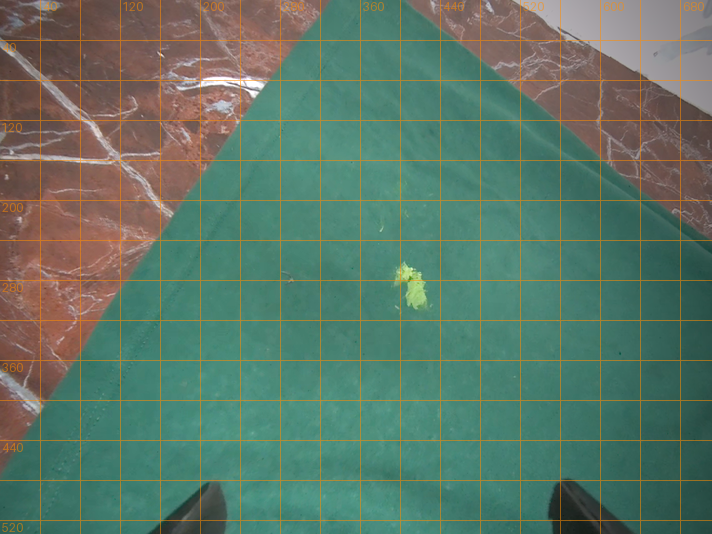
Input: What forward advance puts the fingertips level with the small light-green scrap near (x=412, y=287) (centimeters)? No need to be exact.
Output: That'd be 14 cm.
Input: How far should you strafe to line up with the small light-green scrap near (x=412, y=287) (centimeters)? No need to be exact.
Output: 2 cm right, approximately.
